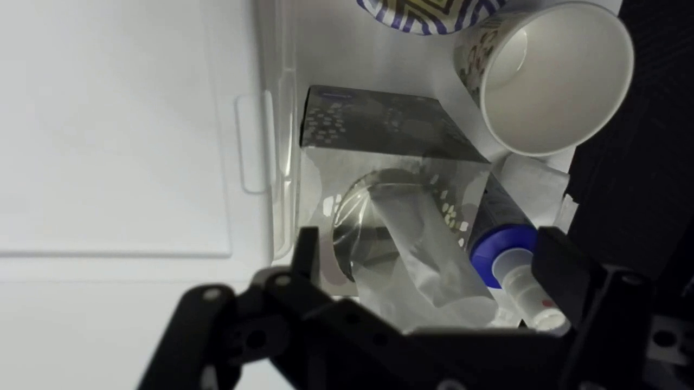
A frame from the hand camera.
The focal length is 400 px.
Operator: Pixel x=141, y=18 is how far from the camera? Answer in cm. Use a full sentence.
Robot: The distance between the lens and pixel x=141, y=18 is 19.0 centimetres.
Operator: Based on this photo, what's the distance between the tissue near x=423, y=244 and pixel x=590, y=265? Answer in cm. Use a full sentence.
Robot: The estimated distance from pixel x=590, y=265 to the tissue near x=423, y=244 is 8.9 centimetres.
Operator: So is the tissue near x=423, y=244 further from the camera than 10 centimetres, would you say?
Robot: yes
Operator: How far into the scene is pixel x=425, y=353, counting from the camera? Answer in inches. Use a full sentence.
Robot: The camera is separated from pixel x=425, y=353 by 3.1 inches.
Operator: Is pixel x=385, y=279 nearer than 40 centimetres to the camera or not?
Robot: yes
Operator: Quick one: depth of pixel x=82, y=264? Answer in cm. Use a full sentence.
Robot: Seen from the camera, pixel x=82, y=264 lies at a depth of 25.8 centimetres.
